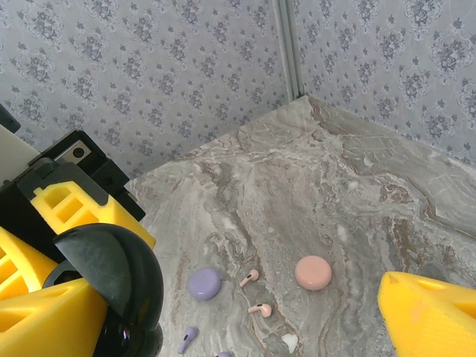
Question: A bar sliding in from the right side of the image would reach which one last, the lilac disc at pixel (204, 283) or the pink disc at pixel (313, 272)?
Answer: the lilac disc

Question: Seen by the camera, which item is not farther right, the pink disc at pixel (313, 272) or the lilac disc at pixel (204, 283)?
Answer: the lilac disc

